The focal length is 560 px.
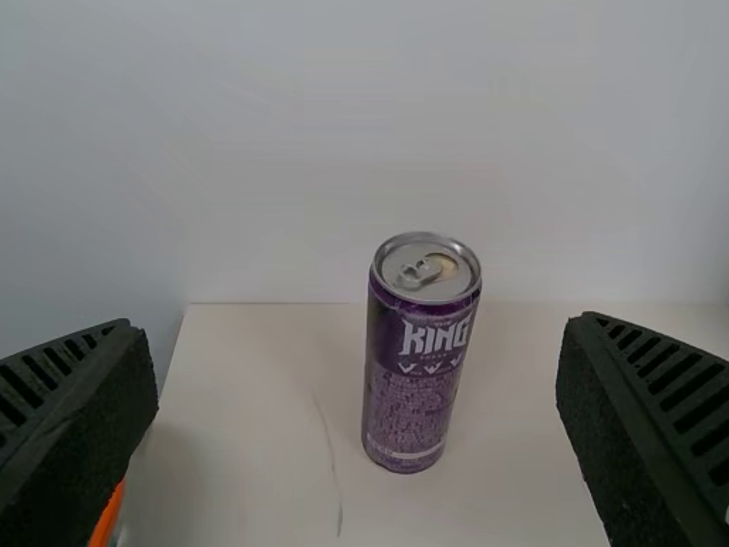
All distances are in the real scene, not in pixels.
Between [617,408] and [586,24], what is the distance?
0.31 metres

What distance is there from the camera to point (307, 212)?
41.2 centimetres

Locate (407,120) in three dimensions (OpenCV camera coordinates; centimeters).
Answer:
(2.9, -10.2, 36.8)

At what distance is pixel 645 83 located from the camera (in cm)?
35.2

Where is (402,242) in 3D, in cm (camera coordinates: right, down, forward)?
(2.0, -1.6, 28.6)

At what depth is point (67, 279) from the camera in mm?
448

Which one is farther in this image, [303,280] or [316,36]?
[303,280]

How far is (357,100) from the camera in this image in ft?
1.18

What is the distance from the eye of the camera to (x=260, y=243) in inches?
16.87

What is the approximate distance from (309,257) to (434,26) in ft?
0.63

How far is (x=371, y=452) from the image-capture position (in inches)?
13.87

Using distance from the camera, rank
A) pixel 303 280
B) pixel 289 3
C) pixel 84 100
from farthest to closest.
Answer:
pixel 303 280, pixel 84 100, pixel 289 3

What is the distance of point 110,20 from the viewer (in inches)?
12.91

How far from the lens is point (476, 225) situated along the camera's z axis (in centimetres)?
42.2

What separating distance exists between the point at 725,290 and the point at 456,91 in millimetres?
313

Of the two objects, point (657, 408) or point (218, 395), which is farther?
point (218, 395)

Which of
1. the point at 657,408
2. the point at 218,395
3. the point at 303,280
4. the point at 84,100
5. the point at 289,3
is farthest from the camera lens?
the point at 303,280

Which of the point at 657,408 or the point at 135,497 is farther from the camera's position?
the point at 135,497

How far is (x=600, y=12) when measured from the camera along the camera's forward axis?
325mm

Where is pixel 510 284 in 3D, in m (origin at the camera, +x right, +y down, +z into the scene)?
(0.123, 0.010, 0.461)

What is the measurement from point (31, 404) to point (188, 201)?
329 millimetres

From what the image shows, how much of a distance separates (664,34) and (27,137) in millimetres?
411
